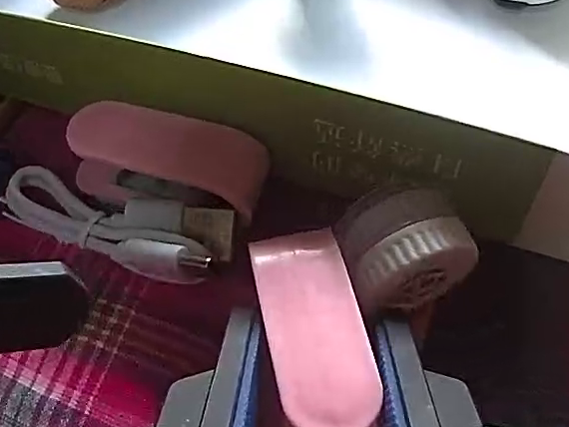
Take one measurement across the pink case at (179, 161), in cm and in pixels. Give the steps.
Actual span ≈ 4.7 cm
Edges: (68, 145), (267, 175)
Apparent span = √((267 - 68)² + (175 - 145)²) = 201 px
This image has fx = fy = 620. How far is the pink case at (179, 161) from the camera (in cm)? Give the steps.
Distance from the camera = focal length · actual span / apparent span = 620 · 4.7 / 201 = 14.5 cm
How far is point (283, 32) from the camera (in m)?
0.190
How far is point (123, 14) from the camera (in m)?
0.198
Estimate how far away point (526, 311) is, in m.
0.132
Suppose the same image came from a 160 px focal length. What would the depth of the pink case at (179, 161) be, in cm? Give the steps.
Distance from the camera = focal length · actual span / apparent span = 160 · 4.7 / 201 = 3.7 cm
